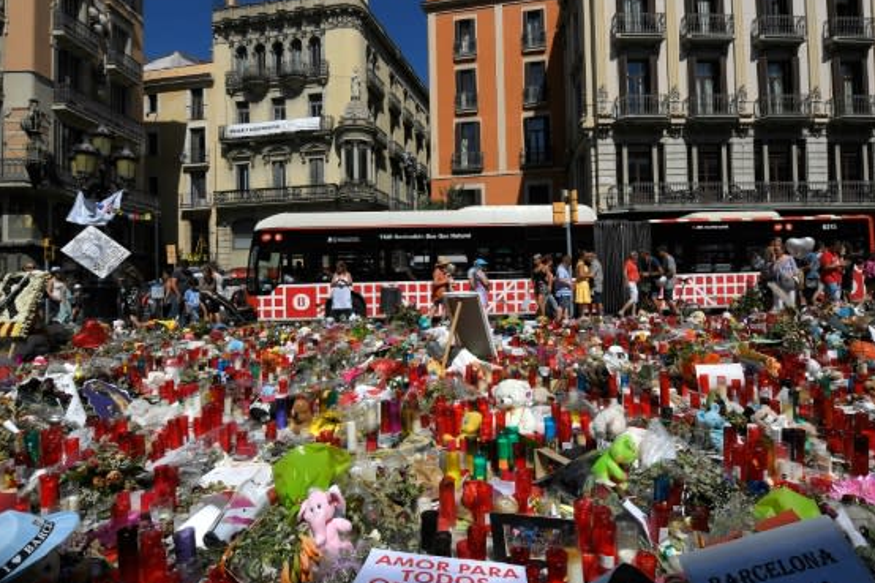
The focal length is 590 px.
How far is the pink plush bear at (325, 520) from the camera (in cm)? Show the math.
Opposite edges: (315, 488), (335, 556)
Physical span: about 34.0 cm
Apparent span = sqrt((335 - 315)^2 + (556 - 488)^2) = 71 px
Depth = focal length * physical span / apparent span = 590 * 34.0 / 71 = 282.5 cm
